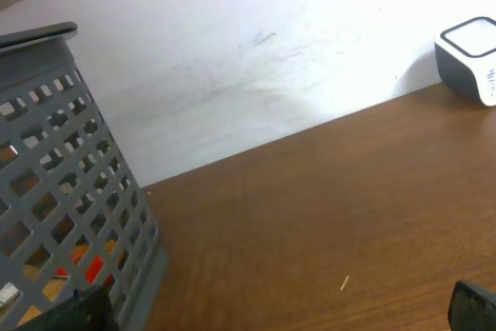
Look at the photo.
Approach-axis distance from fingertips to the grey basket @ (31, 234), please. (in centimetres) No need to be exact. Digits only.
13
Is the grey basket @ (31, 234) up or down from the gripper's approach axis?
down
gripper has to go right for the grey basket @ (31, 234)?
no
